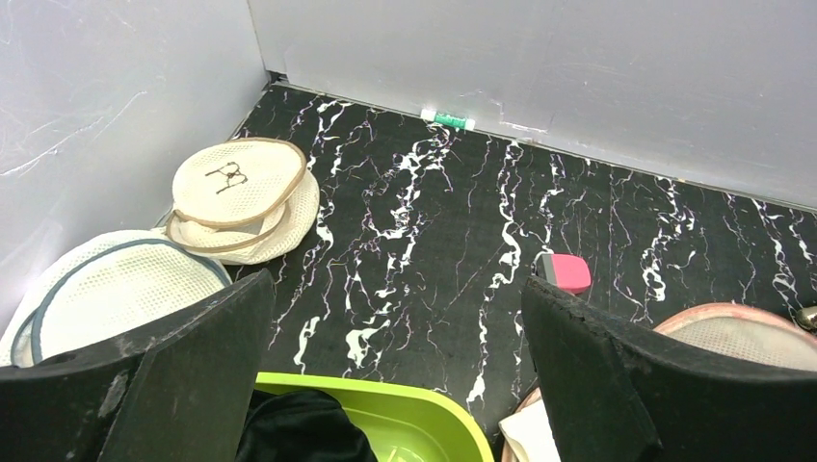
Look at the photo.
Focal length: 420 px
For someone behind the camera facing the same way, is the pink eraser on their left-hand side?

no

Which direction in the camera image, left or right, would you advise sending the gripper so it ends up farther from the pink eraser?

left

